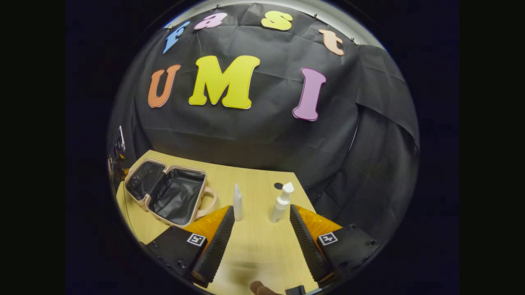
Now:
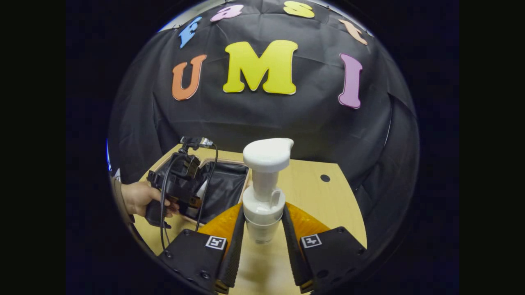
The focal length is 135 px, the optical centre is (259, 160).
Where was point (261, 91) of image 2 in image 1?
[220, 106]
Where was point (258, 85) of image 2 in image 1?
[218, 99]
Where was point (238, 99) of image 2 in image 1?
[200, 112]
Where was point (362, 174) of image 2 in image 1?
[323, 181]
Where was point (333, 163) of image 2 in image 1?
[289, 172]
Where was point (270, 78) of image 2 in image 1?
[229, 93]
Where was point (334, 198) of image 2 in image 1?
hidden
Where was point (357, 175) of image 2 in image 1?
[316, 182]
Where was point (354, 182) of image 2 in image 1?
[313, 189]
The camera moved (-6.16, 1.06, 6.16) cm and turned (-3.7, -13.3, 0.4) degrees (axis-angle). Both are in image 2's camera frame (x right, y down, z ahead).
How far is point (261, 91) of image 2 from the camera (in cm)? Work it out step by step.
In image 1: (220, 106)
Lens distortion: too large to triangulate
Depth by eye ≈ 57.3 cm
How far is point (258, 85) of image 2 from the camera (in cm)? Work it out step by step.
In image 1: (218, 99)
Lens distortion: too large to triangulate
Depth by eye ≈ 55.3 cm
